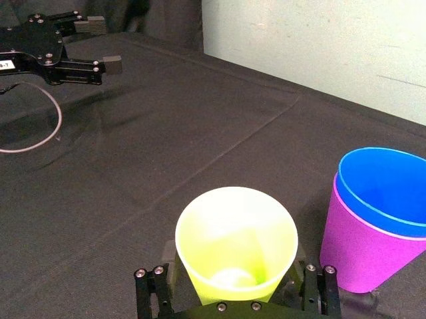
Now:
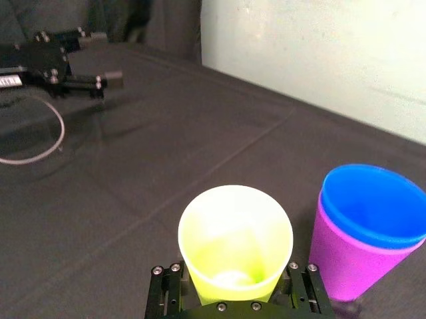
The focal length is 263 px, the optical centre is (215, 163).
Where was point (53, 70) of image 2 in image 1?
[48, 53]
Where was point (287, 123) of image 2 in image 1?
[294, 110]
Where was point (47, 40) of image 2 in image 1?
[41, 22]
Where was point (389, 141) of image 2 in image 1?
[401, 127]
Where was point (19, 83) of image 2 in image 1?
[12, 67]
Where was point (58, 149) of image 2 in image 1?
[56, 138]
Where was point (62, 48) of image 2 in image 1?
[57, 31]
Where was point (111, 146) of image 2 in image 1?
[111, 135]
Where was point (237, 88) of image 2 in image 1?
[240, 76]
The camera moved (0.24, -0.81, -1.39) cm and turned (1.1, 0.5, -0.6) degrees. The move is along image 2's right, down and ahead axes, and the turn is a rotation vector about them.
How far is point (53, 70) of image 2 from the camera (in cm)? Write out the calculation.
In image 1: (48, 53)
Lens distortion: small
Corrected for the turn = (48, 53) rotated by (-1.1, -0.5, 0.6) degrees = (47, 57)
Disparity in y = 57 - 70 = -13 px
Pixels from centre = 57 - 163 = -106 px
Depth = (focal length * move down - pixels from centre * move ahead) / disparity = (263 * (-0.81) - (-106) * (-1.39)) / (-13) = (-213.03 - 147.34) / (-13) = -360.37 / (-13) = 27.7 cm
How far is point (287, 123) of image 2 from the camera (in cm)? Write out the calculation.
In image 1: (294, 110)
Lens distortion: small
Corrected for the turn = (294, 110) rotated by (-1.1, -0.5, 0.6) degrees = (292, 116)
Disparity in y = 116 - 123 = -7 px, too small to triangulate
Estimated depth ~ 40.8 cm
